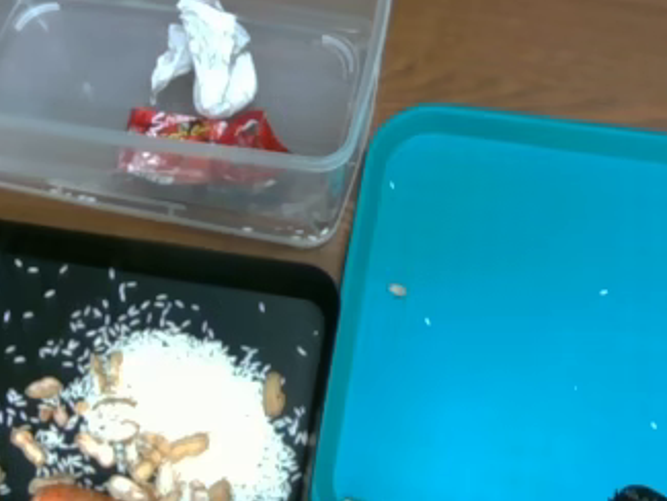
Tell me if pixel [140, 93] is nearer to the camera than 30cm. No.
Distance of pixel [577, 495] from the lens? Its depth is about 38.5cm.
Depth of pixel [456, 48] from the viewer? About 51.4cm from the camera.
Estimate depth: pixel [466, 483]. 38.8cm, roughly.
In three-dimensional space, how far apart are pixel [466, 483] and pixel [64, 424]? 24.6cm or so.
